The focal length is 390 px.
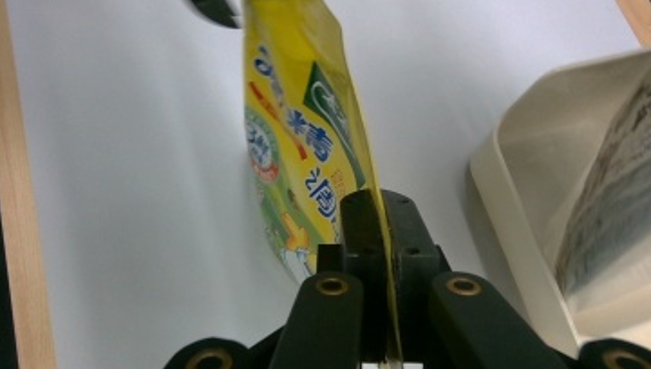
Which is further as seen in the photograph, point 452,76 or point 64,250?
point 452,76

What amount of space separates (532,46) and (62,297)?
394mm

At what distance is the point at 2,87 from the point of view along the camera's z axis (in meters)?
0.266

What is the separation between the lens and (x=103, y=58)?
281 mm

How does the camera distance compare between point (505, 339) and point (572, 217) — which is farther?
point (572, 217)

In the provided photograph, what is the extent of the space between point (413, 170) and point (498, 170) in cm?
6.1

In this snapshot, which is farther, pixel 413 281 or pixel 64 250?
pixel 64 250

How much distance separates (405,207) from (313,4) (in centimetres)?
5.5

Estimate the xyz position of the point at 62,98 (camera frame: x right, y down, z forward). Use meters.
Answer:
(-0.175, -0.057, 0.267)

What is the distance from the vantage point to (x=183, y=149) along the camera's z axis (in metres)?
0.267

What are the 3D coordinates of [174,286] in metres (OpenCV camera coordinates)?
(-0.091, 0.062, 0.238)

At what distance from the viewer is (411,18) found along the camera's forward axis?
0.327 metres

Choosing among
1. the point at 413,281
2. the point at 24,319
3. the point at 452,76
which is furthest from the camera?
the point at 452,76

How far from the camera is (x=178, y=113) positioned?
27.5 cm

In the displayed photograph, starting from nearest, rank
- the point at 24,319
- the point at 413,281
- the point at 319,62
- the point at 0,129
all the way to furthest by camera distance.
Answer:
the point at 413,281
the point at 319,62
the point at 24,319
the point at 0,129

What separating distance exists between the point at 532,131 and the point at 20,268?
34.8 centimetres

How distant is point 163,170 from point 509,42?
0.295 meters

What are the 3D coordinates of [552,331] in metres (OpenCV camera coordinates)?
(0.136, 0.089, 0.227)

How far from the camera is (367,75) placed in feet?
0.998

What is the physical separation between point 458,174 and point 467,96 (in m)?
0.068

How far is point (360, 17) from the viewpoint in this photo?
1.053 ft

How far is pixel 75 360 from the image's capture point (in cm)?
21.9

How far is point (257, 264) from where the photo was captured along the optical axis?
248 mm
